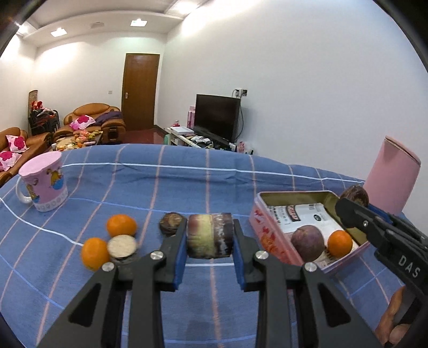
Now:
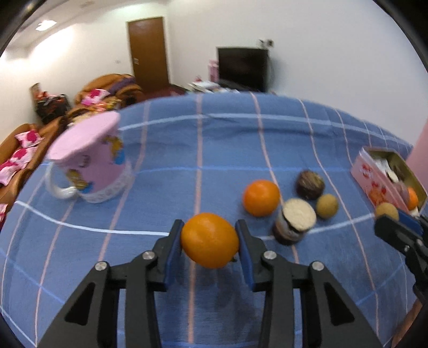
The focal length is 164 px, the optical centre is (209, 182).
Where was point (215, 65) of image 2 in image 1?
[193, 112]
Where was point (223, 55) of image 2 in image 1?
[201, 102]
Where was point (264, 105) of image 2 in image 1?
[166, 157]
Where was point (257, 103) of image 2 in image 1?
[160, 156]
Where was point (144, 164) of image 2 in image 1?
[75, 193]
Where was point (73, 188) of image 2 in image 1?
[30, 197]
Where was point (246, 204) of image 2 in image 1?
[107, 228]
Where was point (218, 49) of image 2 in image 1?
[197, 96]
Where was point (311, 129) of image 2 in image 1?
[207, 177]
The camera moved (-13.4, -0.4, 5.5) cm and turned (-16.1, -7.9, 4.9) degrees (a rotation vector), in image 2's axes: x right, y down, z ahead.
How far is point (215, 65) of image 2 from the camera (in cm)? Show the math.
Same point in image 1: (193, 112)
Lens distortion: too large to triangulate
Depth by eye ≈ 172.2 cm
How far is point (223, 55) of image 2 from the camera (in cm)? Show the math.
Same point in image 1: (201, 102)
Lens distortion: too large to triangulate
Depth by eye ≈ 145.1 cm
